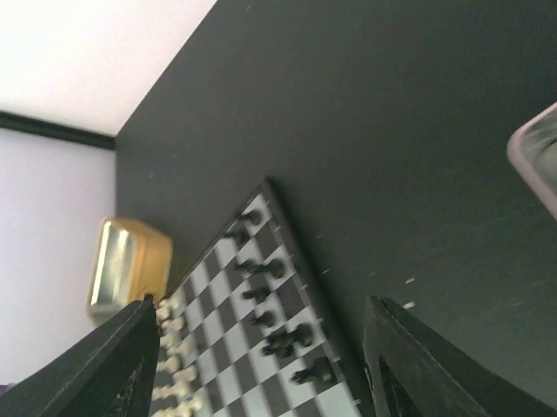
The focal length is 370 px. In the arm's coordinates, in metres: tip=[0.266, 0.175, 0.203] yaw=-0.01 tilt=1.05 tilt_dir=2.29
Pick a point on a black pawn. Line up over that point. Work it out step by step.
Black pawn: pixel (259, 294)
Going straight down, the gripper lands at: (512, 301)
Gap right in the image ≈ -0.205 m
Gap up in the image ≈ 0.002 m
Image right, in the arm's axes = (cos(yaw), sin(yaw)) = (cos(-0.01), sin(-0.01)) = (1.000, -0.010)
Image up, in the arm's axes = (-sin(yaw), cos(yaw)) = (0.010, 1.000)
Move = gap right × image right + gap up × image up = -0.205 × (1.000, -0.010) + 0.002 × (0.010, 1.000) = (-0.205, 0.004) m
New position = tip + move = (0.266, 0.175) + (-0.205, 0.004) = (0.061, 0.179) m
Length of the move = √((-0.205)² + 0.004²) = 0.205 m
Lined up to begin with (within 0.02 m)? 0.205 ≥ 0.02, so no
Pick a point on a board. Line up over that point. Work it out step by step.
Board: pixel (240, 381)
Going straight down, the gripper lands at: (512, 301)
Gap right in the image ≈ -0.245 m
Gap up in the image ≈ -0.083 m
Image right, in the arm's axes = (cos(yaw), sin(yaw)) = (cos(-0.01), sin(-0.01)) = (1.000, -0.010)
Image up, in the arm's axes = (-sin(yaw), cos(yaw)) = (0.010, 1.000)
Move = gap right × image right + gap up × image up = -0.245 × (1.000, -0.010) + (-0.083) × (0.010, 1.000) = (-0.246, -0.081) m
New position = tip + move = (0.266, 0.175) + (-0.246, -0.081) = (0.020, 0.094) m
Length of the move = √((-0.246)² + (-0.081)²) = 0.259 m
Lined up to begin with (within 0.02 m)? 0.259 ≥ 0.02, so no
